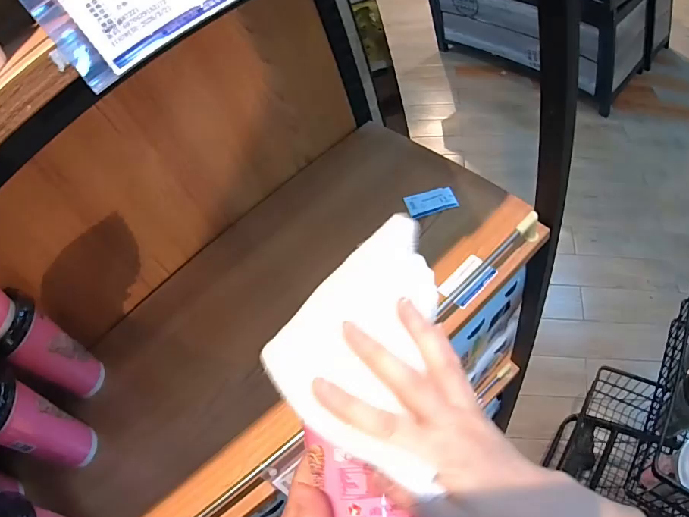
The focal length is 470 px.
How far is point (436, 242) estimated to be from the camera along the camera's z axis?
0.581 m

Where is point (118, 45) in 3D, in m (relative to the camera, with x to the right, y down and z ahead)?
(-0.075, -0.078, 0.138)

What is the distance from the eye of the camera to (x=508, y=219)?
1.881 feet

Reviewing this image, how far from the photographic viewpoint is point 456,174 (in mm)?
639

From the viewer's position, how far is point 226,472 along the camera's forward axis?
0.452 m

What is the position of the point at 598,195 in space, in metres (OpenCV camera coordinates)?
(1.347, -0.376, 2.199)

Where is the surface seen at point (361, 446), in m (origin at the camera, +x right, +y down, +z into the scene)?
(0.010, 0.091, 0.216)

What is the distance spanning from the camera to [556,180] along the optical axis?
0.503m

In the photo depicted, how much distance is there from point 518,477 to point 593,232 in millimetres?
2109

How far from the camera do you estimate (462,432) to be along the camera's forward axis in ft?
0.773

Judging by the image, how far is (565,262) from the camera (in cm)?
194.6

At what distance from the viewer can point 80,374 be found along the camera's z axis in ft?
1.718

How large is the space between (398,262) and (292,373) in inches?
3.52

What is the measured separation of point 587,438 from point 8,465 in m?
1.541

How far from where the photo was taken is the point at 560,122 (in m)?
0.431
